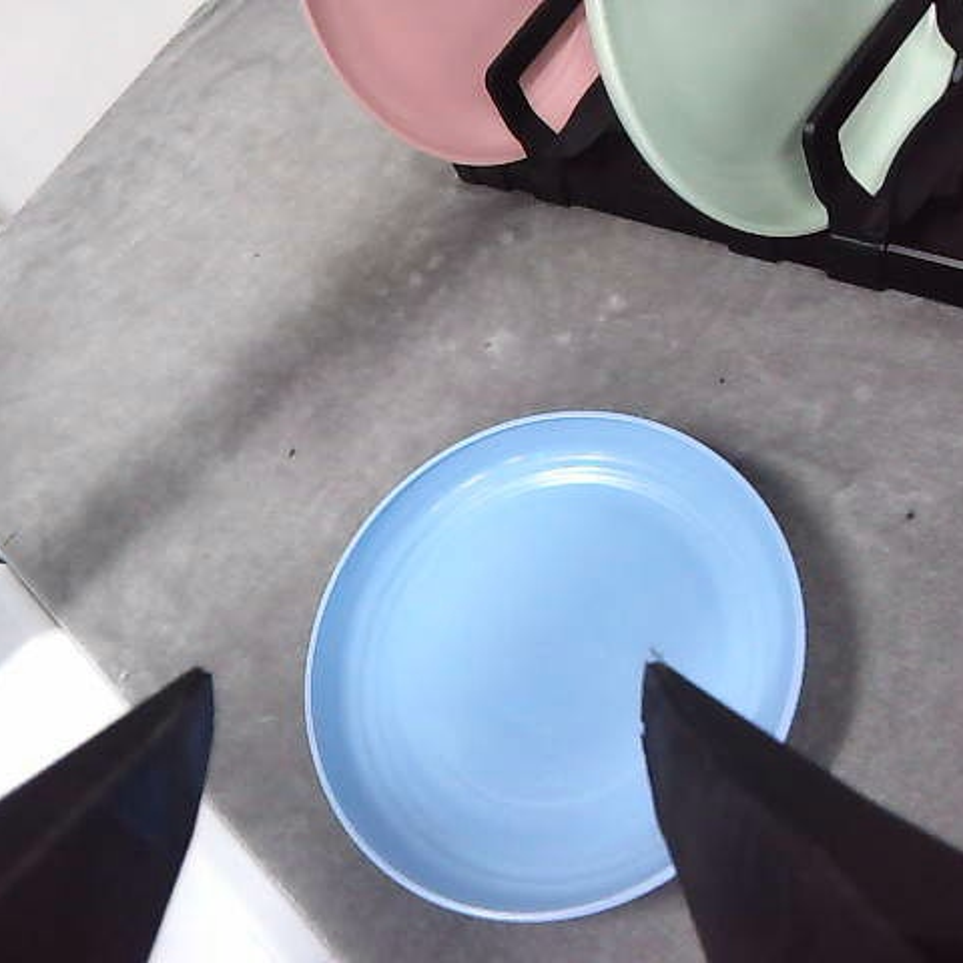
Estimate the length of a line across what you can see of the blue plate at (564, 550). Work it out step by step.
Actual size ≈ 19.7 cm
Edges: (382, 869), (713, 454)
Apparent size = √((713 − 382)² + (869 − 454)²) = 531 px
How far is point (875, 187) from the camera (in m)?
0.375
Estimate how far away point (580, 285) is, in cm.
45.6
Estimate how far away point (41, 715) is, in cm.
48.6
